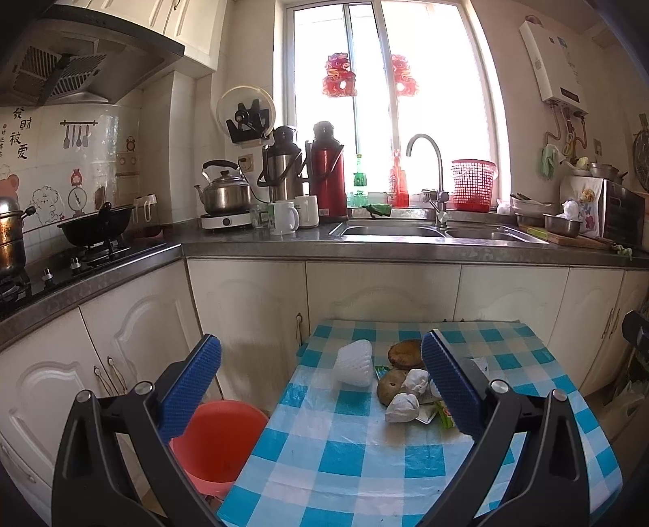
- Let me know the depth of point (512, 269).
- 52.0 cm.
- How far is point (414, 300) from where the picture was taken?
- 60.7 cm.
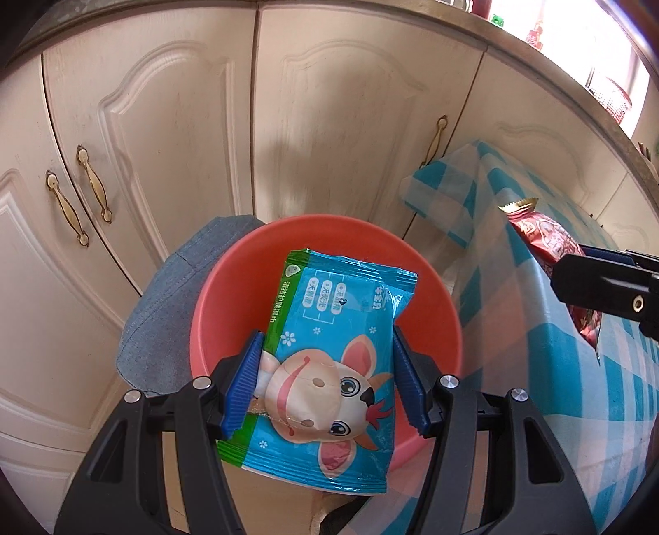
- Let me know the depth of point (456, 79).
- 29.1 cm.
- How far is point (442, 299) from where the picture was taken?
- 20.9 cm.
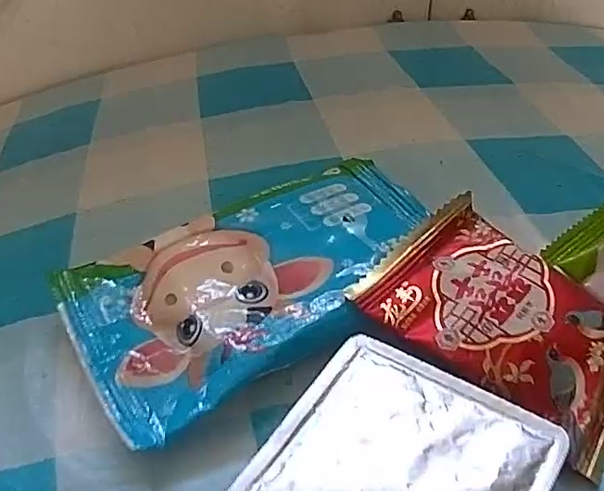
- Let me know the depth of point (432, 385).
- 13.4 cm.
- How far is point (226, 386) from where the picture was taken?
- 14.0 cm.
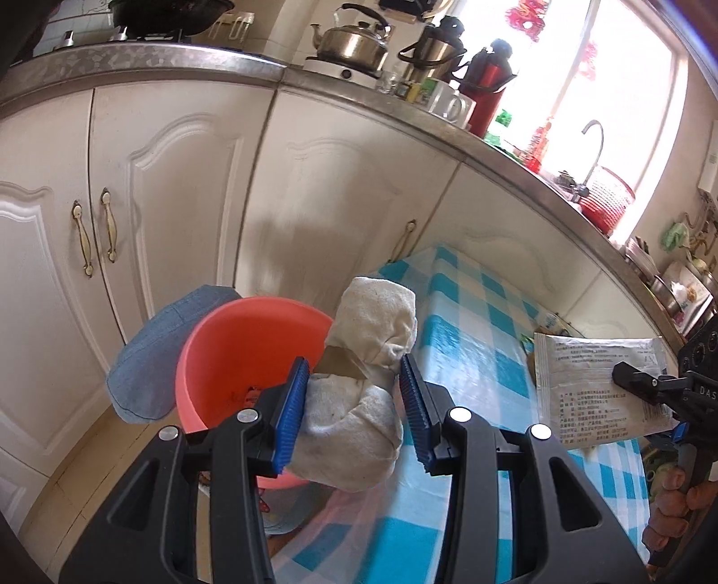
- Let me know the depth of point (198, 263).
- 58.8 cm.
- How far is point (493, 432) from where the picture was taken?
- 6.6 cm.
